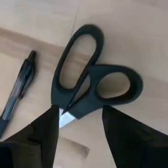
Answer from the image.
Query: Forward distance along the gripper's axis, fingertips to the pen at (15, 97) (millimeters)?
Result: Approx. 47 mm
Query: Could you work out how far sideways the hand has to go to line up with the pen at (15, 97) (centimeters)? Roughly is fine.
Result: 6 cm to the left
